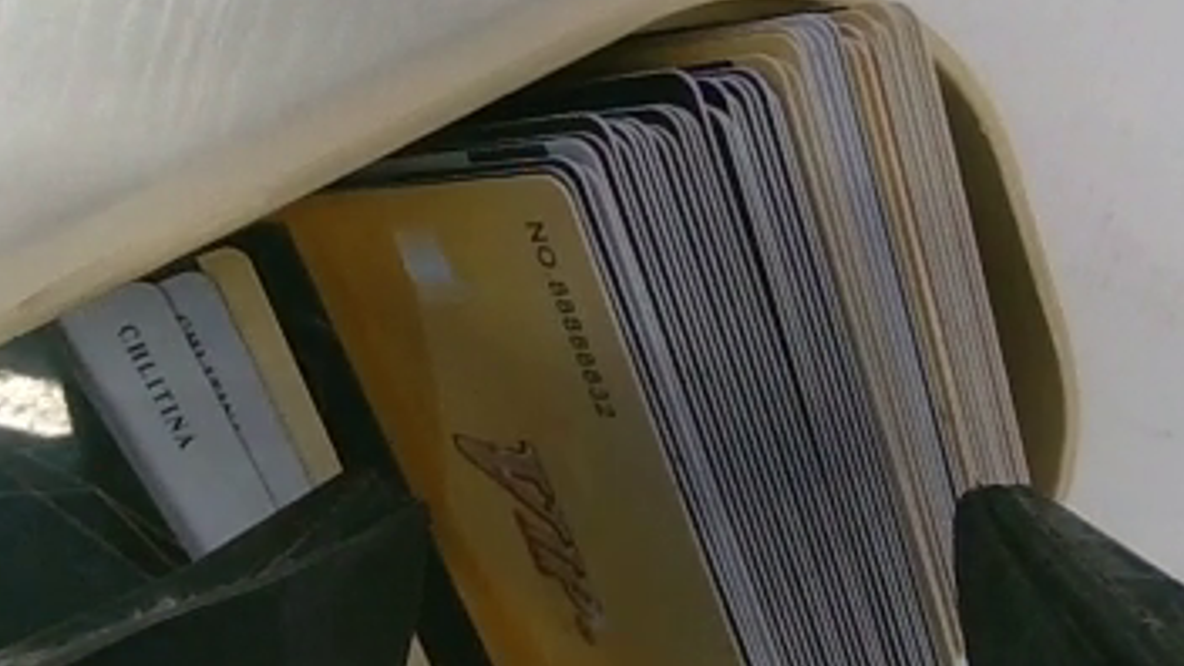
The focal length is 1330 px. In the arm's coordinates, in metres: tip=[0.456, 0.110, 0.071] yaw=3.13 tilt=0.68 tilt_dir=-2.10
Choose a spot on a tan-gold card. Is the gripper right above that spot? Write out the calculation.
Tan-gold card: at (546, 489)
Spot straight below the gripper: (682, 491)
Offset right in the image ≈ -0.012 m
Offset up in the image ≈ -0.004 m
Image right, in the arm's axes = (cos(yaw), sin(yaw)) = (cos(3.13), sin(3.13)) = (-1.000, 0.012)
Image up, in the arm's axes = (-sin(yaw), cos(yaw)) = (-0.012, -1.000)
Move = offset right × image right + offset up × image up = -0.012 × (-1.000, 0.012) + (-0.004) × (-0.012, -1.000) = (0.012, 0.004) m
Target = tip + move = (0.456, 0.110) + (0.012, 0.004) = (0.468, 0.114) m
Distance to move = √(0.012² + 0.004²) = 0.013 m
Lined up (within 0.02 m)? 0.013 < 0.02, so yes
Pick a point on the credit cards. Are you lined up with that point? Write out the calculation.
Credit cards: at (714, 408)
Spot straight below the gripper: (682, 491)
Offset right in the image ≈ 0.003 m
Offset up in the image ≈ 0.011 m
Image right, in the arm's axes = (cos(yaw), sin(yaw)) = (cos(3.13), sin(3.13)) = (-1.000, 0.012)
Image up, in the arm's axes = (-sin(yaw), cos(yaw)) = (-0.012, -1.000)
Move = offset right × image right + offset up × image up = 0.003 × (-1.000, 0.012) + 0.011 × (-0.012, -1.000) = (-0.003, -0.011) m
Target = tip + move = (0.456, 0.110) + (-0.003, -0.011) = (0.453, 0.099) m
Distance to move = √((-0.003)² + (-0.011)²) = 0.011 m
Lined up (within 0.02 m)? 0.011 < 0.02, so yes
